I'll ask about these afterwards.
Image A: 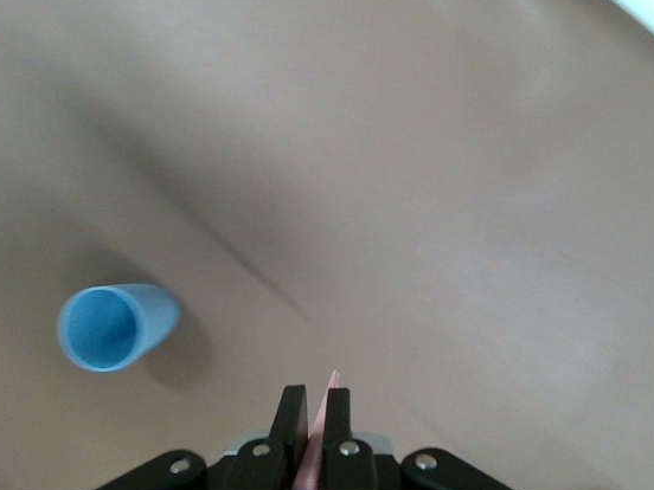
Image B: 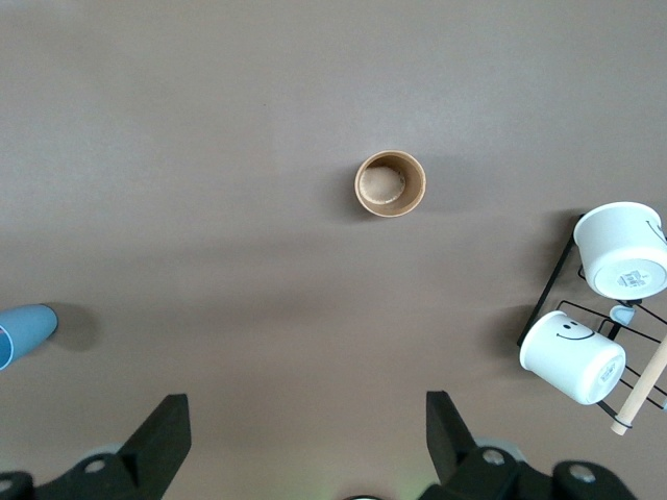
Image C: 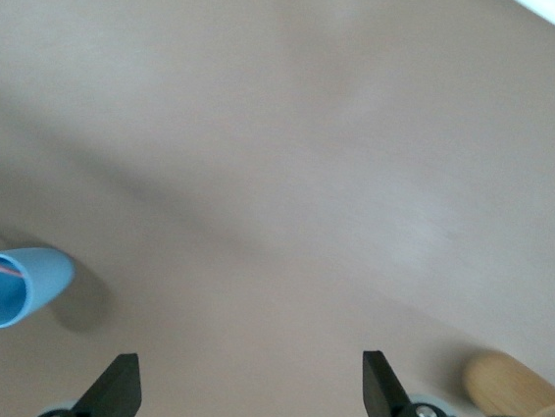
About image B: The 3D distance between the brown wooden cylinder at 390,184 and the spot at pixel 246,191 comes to 21.3 centimetres.
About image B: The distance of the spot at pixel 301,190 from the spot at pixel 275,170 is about 4.8 centimetres.
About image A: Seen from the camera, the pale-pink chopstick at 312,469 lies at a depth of 12.6 centimetres.
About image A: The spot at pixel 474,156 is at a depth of 48.0 centimetres.
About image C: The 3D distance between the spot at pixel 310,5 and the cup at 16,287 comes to 48.2 centimetres.
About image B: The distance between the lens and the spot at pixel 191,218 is 61.4 centimetres.
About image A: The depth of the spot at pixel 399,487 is 10.7 centimetres.
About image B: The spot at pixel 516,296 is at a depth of 61.5 centimetres.
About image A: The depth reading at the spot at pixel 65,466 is 54.8 centimetres.
